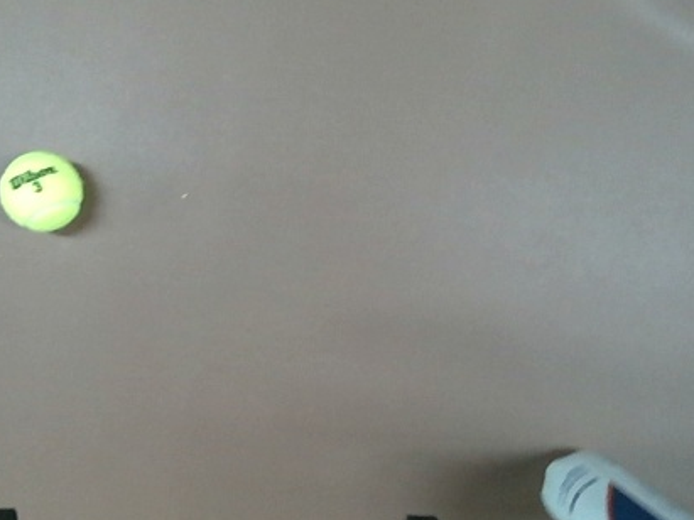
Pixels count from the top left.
Question: which way must the tennis ball at pixel column 39, row 186 travel sideways to end up centred in the photo?
Answer: Right.

Question: Is the measured width of the tennis ball at pixel column 39, row 186 above 1.3 inches? Write 1 for yes and 0 for no.
Answer: 1

